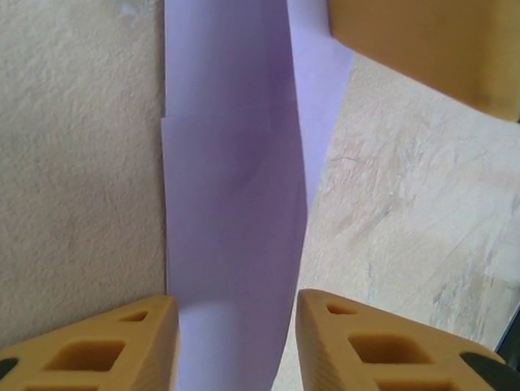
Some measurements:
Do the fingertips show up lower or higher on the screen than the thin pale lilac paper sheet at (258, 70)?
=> Lower.
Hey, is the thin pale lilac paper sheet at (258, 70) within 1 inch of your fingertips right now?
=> No.
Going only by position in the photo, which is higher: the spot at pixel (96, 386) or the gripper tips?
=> The gripper tips.
